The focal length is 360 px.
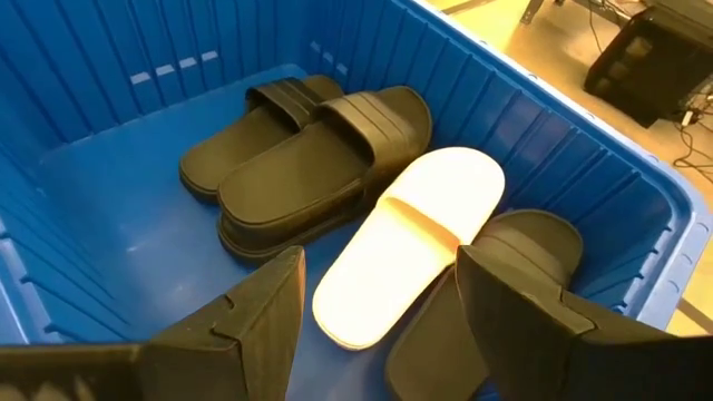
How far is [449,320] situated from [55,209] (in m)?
0.419

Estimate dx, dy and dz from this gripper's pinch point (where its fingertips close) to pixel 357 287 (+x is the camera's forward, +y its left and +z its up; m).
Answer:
(0.229, 0.009, -0.063)

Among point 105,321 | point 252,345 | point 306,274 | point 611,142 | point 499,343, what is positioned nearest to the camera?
point 252,345

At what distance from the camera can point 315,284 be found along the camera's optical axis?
0.405 meters

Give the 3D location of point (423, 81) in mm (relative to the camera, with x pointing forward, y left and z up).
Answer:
(439, -84, 143)

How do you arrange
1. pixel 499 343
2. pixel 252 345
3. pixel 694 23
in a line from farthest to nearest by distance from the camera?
1. pixel 694 23
2. pixel 499 343
3. pixel 252 345

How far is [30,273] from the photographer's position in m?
0.192

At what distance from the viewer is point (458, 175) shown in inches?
14.84

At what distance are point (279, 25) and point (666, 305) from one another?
1.843ft

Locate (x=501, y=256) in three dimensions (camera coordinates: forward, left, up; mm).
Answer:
(328, -133, -52)

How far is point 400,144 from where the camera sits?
1.234 ft

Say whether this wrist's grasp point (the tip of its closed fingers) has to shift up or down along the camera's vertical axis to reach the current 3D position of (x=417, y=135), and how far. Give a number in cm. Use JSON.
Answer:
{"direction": "up", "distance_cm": 8.9}

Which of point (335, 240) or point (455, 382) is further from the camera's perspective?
point (335, 240)

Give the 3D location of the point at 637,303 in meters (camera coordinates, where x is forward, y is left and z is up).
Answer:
(0.234, -0.184, -0.068)

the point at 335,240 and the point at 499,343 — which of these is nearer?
the point at 499,343

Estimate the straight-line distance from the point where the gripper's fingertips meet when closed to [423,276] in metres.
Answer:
0.246

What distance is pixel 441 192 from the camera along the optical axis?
0.361m

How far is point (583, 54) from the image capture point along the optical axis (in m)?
2.577

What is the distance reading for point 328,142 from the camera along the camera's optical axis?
399mm

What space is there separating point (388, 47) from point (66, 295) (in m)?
0.410

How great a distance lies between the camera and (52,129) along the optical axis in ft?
1.413

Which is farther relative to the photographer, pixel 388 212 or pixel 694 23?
pixel 694 23

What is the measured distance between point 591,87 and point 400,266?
259.8 centimetres

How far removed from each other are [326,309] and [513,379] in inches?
10.39

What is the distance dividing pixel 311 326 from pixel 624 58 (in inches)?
102.12

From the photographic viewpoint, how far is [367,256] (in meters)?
0.351

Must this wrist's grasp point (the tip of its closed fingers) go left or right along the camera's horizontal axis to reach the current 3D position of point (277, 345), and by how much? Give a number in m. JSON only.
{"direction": "left", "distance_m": 0.027}
